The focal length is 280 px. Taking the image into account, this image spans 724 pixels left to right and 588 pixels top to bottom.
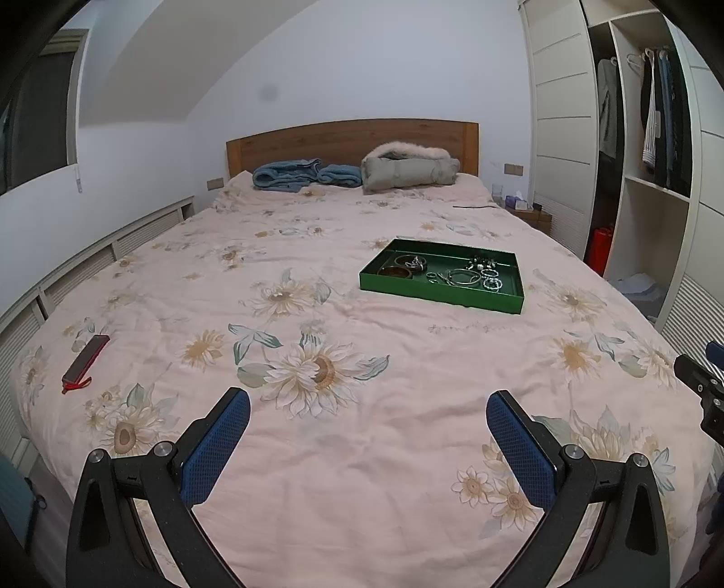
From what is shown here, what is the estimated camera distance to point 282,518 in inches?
7.37

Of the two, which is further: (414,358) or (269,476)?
(414,358)

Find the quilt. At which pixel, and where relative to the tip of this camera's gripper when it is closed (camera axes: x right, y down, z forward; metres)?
(362,475), offset (-0.006, 0.122, 0.098)

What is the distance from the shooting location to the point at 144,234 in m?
1.452

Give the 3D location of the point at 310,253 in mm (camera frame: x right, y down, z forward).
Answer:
(-150, -143, 704)

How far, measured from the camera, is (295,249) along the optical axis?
741 mm

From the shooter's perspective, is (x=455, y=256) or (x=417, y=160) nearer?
(x=455, y=256)

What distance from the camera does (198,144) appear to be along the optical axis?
1705mm

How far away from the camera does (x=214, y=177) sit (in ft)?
6.175

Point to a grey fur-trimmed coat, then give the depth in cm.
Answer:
(407,167), 137.0 cm

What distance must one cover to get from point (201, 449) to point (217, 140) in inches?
96.17

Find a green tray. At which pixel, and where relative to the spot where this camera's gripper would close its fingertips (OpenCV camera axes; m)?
(458,298), offset (0.155, -0.051, 0.333)

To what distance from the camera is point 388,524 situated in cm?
18.5

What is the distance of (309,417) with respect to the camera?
0.286 meters

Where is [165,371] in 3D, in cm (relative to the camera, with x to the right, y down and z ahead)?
(-30.7, 9.5, 33.3)

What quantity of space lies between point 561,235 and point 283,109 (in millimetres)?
2150

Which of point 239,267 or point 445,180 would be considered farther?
point 445,180

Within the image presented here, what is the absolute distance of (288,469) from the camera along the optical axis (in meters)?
0.232

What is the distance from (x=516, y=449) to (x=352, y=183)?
5.511 ft

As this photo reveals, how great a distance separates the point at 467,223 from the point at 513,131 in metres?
1.437
